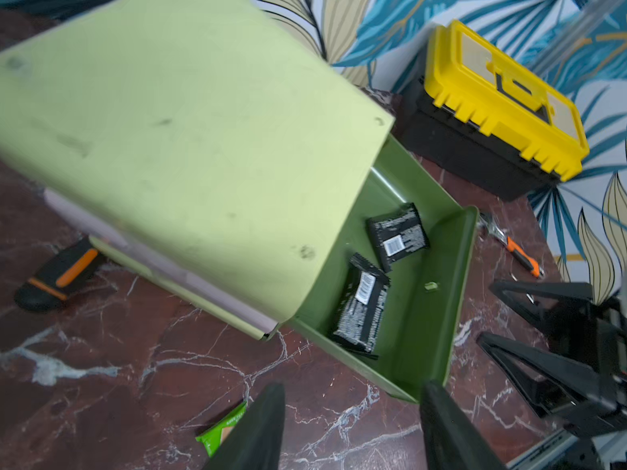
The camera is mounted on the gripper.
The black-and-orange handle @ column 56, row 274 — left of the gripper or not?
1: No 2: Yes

2

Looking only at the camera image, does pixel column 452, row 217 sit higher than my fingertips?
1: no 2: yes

2

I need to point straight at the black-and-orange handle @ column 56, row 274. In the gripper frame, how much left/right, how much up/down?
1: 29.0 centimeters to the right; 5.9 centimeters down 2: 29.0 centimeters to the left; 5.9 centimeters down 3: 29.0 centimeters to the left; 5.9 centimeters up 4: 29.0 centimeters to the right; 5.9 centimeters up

2

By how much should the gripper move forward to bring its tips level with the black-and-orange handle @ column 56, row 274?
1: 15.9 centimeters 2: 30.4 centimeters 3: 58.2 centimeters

1

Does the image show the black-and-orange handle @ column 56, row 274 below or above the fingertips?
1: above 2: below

1

